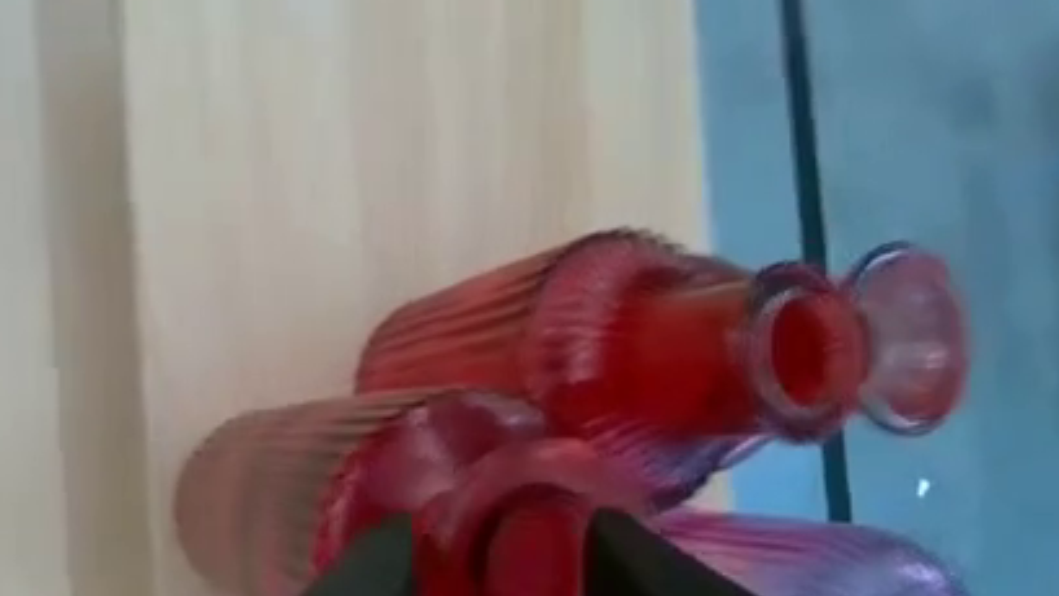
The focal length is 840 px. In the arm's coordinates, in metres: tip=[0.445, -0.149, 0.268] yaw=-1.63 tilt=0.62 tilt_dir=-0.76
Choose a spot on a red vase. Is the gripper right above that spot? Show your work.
Red vase: pixel (304, 472)
Spot straight below the gripper: (470, 561)
Error right in the image ≈ -0.012 m
Error up in the image ≈ 0.013 m
Image right, in the arm's axes = (cos(yaw), sin(yaw)) = (cos(-1.63), sin(-1.63)) = (-0.059, -0.998)
Image up, in the arm's axes = (-sin(yaw), cos(yaw)) = (0.998, -0.059)
Move = error right × image right + error up × image up = -0.012 × (-0.059, -0.998) + 0.013 × (0.998, -0.059) = (0.014, 0.011) m
Goal = tip + move = (0.445, -0.149) + (0.014, 0.011) = (0.459, -0.138) m
Length of the move = √(0.014² + 0.011²) = 0.018 m
Lined up (within 0.02 m)? 0.018 < 0.02, so yes
